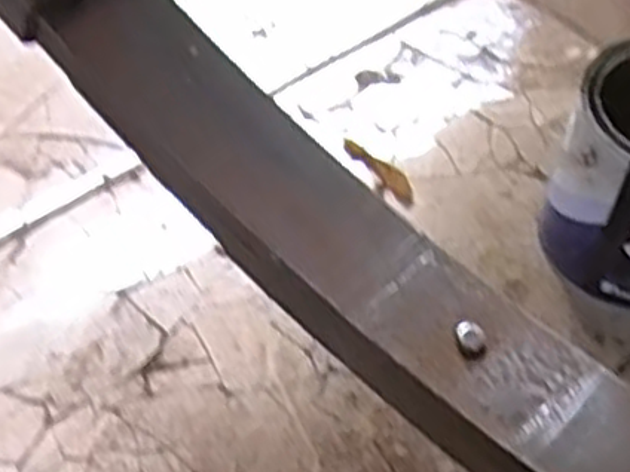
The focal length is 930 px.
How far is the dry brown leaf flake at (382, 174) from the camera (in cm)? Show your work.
Edges: (343, 142), (414, 197)
Actual size ≈ 8.1 cm
Size in the image = √((414 - 343)² + (197 - 142)²) = 90 px
Distance from the camera = focal length × actual size / size in the image = 930 × 8.1 / 90 = 83.7 cm
